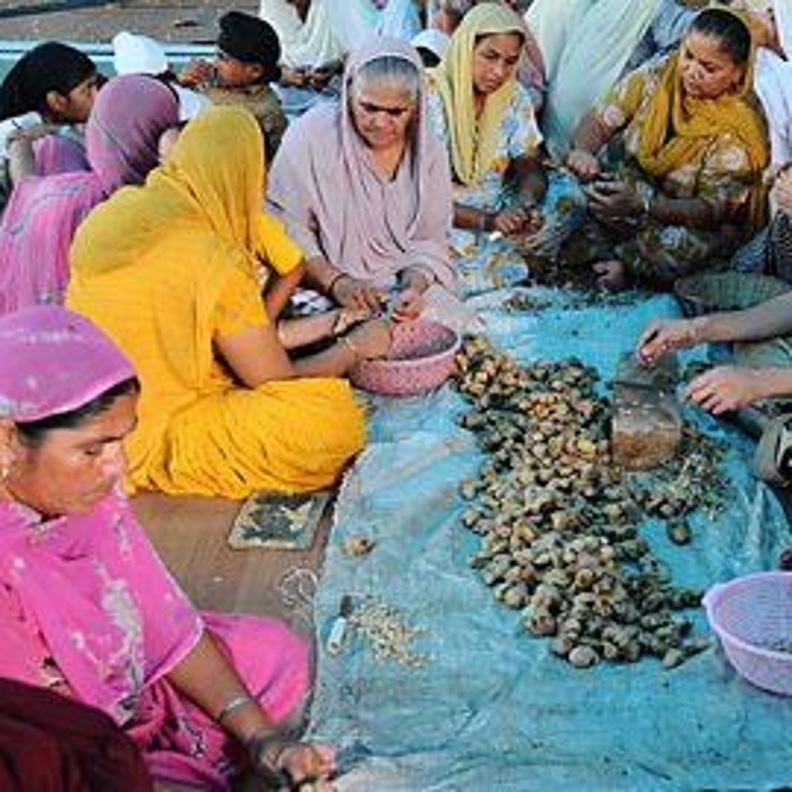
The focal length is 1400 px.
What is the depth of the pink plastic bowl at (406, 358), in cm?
422.3
